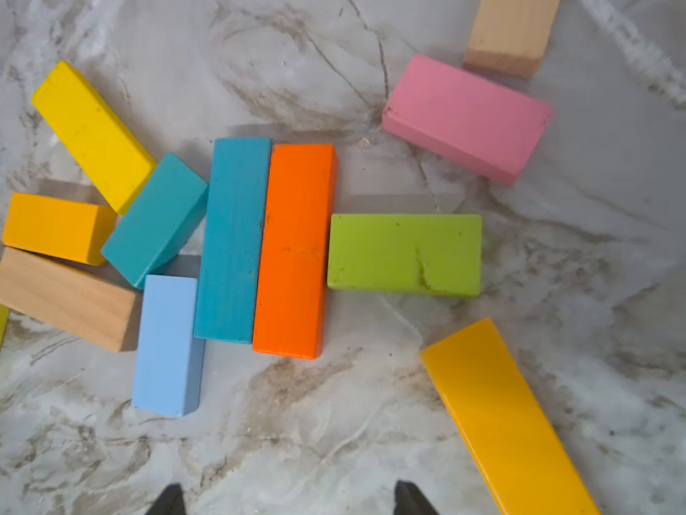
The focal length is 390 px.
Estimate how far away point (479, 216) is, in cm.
15.3
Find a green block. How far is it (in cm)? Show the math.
Pixel: (405, 256)
Opposite edges: (328, 251), (481, 256)
Span in pixels = √((481 - 328)² + (256 - 251)²) = 153 px
Actual span ≈ 6.0 cm
Distance = focal length · actual span / span in pixels = 390 · 6.0 / 153 = 15.3 cm
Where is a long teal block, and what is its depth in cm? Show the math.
Pixel: (233, 238)
Opposite edges: (222, 340), (243, 138)
Span in pixels = √((243 - 222)² + (340 - 138)²) = 203 px
Actual span ≈ 8.8 cm
Distance = focal length · actual span / span in pixels = 390 · 8.8 / 203 = 16.9 cm
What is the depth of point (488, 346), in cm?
14.7
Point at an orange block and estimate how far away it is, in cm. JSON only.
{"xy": [294, 250], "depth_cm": 17.2}
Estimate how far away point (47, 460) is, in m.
0.213
